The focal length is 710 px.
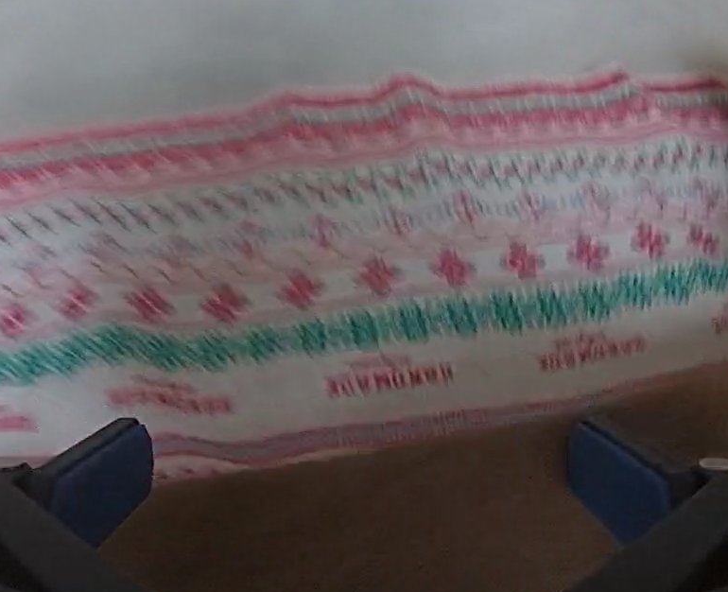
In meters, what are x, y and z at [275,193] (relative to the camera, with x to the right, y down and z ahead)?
(-0.036, -0.042, 0.289)

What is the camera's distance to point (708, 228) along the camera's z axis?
0.275m

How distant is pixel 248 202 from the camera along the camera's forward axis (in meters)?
0.285

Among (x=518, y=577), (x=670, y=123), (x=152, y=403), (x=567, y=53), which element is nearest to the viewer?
(x=518, y=577)

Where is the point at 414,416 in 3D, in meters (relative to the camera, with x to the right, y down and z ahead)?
(0.015, 0.036, 0.211)

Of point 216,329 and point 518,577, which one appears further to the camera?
point 216,329

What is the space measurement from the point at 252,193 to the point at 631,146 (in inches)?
6.96

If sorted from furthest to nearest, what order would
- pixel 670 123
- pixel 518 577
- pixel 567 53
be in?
pixel 567 53 → pixel 670 123 → pixel 518 577

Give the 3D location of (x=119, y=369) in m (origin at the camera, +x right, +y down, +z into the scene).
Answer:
(-0.080, 0.025, 0.223)

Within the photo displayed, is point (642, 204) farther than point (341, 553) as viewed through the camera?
Yes

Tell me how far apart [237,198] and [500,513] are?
0.582 ft

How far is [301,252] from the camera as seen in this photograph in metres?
0.264

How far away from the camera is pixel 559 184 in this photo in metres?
0.294

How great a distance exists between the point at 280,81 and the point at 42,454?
0.238m

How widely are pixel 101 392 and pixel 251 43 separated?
257 millimetres

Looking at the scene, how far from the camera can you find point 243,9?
0.436 m

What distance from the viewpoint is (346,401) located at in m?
0.215

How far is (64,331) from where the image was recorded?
0.235 m

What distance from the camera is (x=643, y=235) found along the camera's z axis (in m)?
0.271

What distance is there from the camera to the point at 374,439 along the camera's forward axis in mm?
205

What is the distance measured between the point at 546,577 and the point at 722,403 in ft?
0.228

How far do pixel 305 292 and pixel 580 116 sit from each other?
176 millimetres
